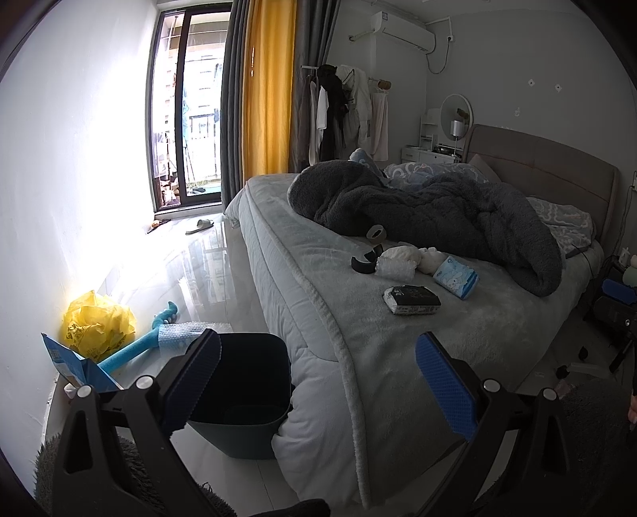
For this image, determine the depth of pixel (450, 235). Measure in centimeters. Around 53.2 centimeters.
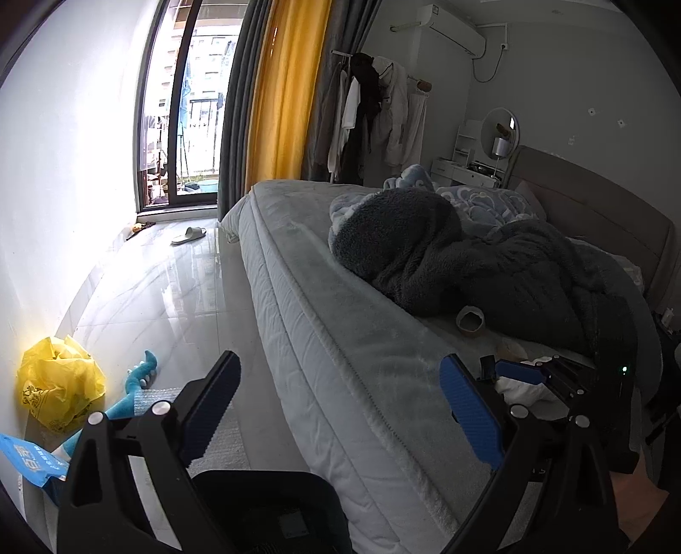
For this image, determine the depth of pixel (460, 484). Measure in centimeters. Around 16.5 centimeters.
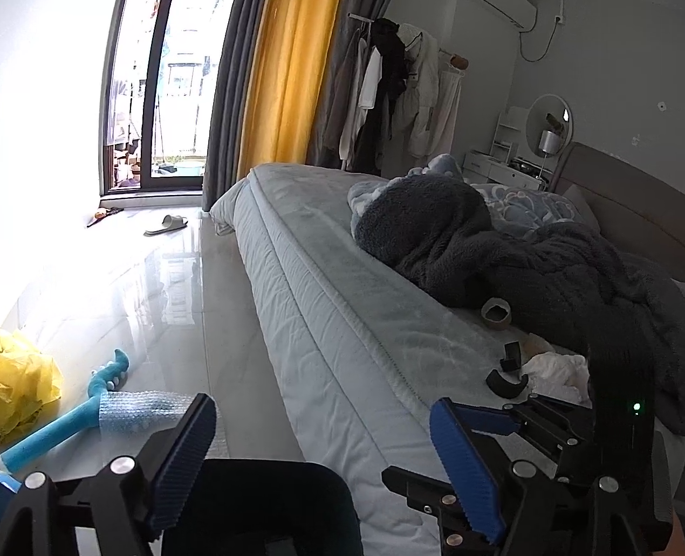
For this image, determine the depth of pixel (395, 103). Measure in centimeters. Around 190.7 centimeters.
